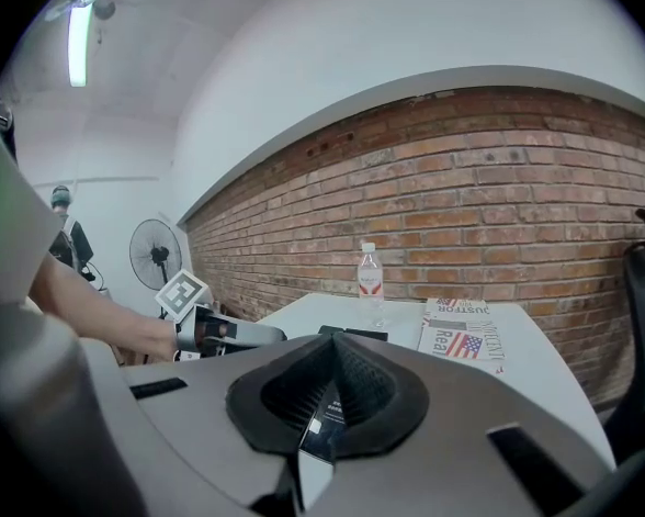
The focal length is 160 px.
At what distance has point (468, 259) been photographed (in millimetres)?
399

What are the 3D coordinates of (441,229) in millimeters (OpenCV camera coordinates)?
(365, -86, 435)

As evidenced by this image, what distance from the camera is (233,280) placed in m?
1.286

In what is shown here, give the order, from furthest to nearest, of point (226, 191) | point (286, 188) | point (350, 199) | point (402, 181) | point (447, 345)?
point (226, 191), point (286, 188), point (350, 199), point (402, 181), point (447, 345)

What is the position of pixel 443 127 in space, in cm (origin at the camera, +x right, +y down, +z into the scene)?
(37.5, -40.9, 35.7)

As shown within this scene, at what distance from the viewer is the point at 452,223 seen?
1.351 feet

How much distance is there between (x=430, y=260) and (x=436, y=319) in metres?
0.206

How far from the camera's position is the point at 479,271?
0.383 metres

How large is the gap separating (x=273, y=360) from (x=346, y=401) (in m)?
0.054

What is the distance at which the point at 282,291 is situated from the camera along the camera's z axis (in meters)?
0.916

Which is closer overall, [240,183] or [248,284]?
[240,183]

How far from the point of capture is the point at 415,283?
0.510 meters

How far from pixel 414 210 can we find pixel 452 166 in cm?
18.5

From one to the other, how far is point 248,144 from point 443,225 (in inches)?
35.16

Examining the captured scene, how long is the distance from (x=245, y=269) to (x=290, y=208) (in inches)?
24.16

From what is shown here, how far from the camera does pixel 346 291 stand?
2.209 feet

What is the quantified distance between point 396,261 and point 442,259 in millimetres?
151

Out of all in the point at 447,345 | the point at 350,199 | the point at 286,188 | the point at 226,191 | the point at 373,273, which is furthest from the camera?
the point at 226,191

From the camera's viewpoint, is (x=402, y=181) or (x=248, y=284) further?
(x=248, y=284)

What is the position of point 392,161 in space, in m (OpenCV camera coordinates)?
(0.232, -0.325, 0.480)

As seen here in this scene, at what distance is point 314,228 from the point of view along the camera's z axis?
71.3 cm

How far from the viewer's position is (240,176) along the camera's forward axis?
97.6 centimetres

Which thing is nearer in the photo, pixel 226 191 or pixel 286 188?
pixel 286 188
